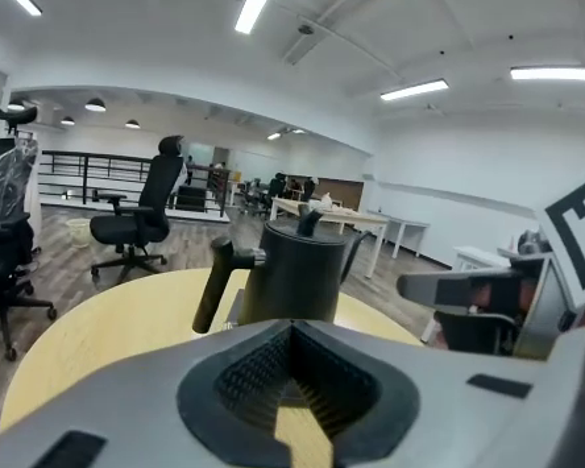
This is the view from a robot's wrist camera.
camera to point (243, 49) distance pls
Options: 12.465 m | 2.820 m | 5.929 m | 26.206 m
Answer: 2.820 m
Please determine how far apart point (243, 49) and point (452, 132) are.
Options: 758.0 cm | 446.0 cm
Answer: 446.0 cm
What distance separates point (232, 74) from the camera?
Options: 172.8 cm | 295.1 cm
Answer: 295.1 cm
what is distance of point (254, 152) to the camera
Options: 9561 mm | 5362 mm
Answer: 5362 mm
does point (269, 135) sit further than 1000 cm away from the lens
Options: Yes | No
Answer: No
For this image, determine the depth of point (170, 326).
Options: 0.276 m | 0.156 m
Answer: 0.276 m
